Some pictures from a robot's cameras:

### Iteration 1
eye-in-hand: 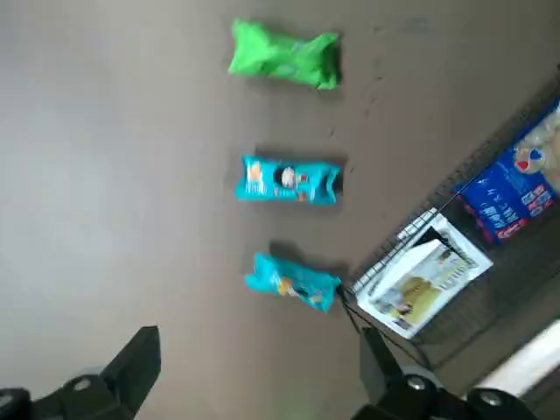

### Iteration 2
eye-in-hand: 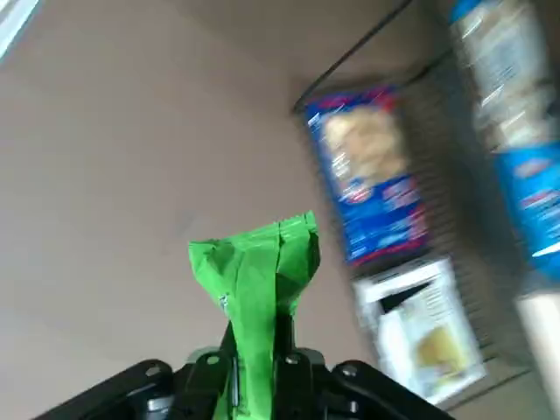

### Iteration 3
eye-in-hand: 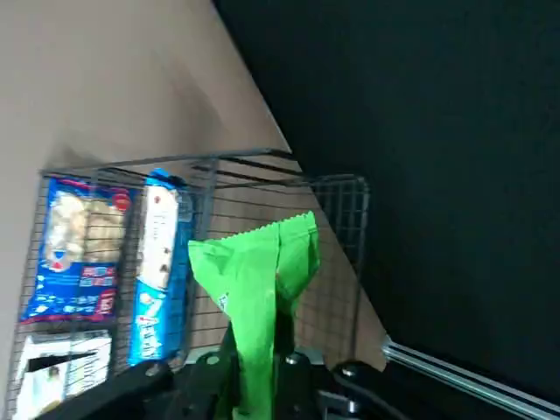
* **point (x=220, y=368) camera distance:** 10.4 cm
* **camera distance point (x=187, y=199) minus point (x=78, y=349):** -6.2 cm
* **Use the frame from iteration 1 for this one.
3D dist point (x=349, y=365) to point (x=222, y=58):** 48.8 cm
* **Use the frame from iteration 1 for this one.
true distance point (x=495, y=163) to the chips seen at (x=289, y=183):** 24.6 cm
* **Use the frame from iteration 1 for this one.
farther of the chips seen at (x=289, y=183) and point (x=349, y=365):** Point (x=349, y=365)
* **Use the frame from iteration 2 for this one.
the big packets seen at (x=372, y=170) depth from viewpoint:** 41.1 cm
